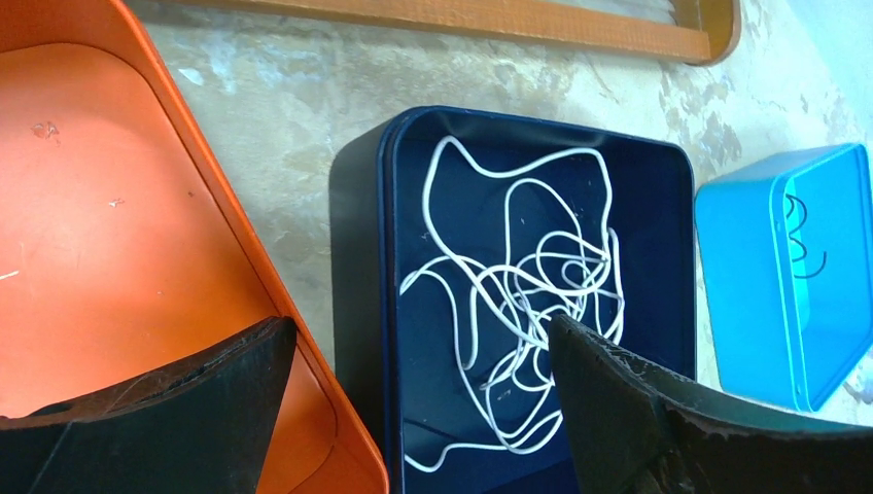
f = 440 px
> How far left or right should I steer the arm to line up with the navy tray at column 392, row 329?
Left by 0.9 cm
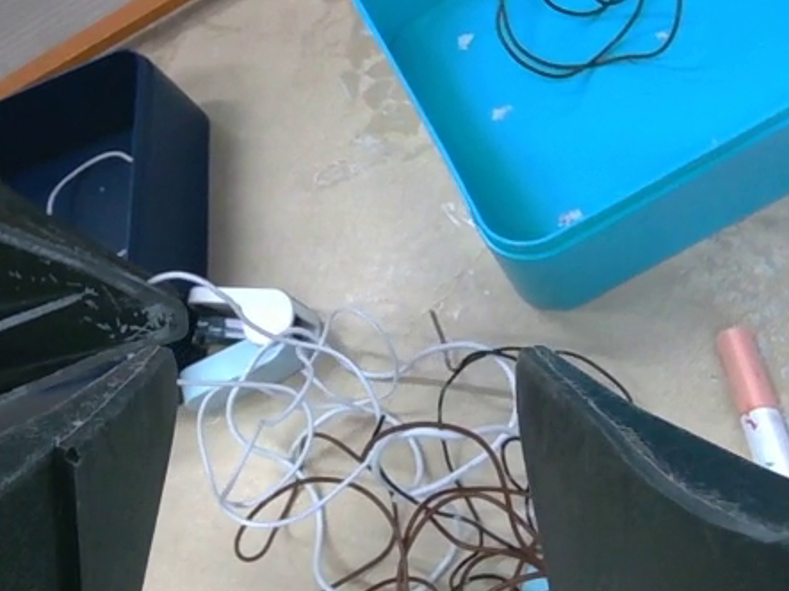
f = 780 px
> How far left or right should I steer the arm to line up with the white stapler at column 252, row 358?
Left by 4.2 cm
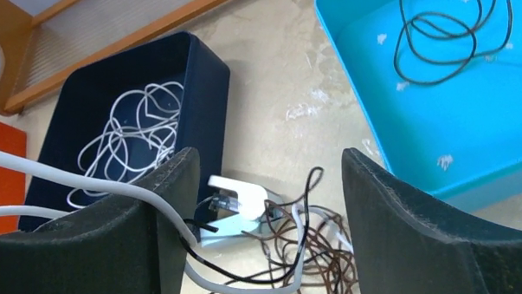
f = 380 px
> How far left or right should I steer the arm to line up with the teal bin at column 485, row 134?
Right by 14.0 cm
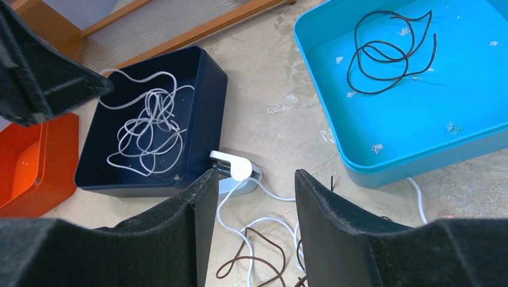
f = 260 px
> How far left or right should I steer the arm to line up with the stapler at column 233, row 167?
Left by 2.5 cm
